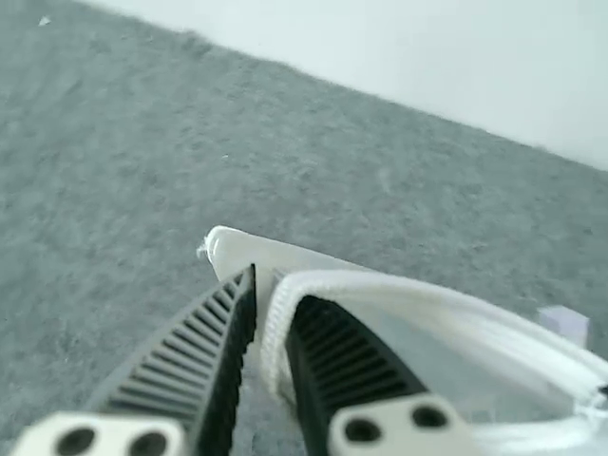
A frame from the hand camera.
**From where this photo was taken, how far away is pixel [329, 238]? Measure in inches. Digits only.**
14

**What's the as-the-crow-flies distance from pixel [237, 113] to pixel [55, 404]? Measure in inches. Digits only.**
11

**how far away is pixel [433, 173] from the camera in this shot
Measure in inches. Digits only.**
17

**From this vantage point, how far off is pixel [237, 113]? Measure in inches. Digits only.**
17

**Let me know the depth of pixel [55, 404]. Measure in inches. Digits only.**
11

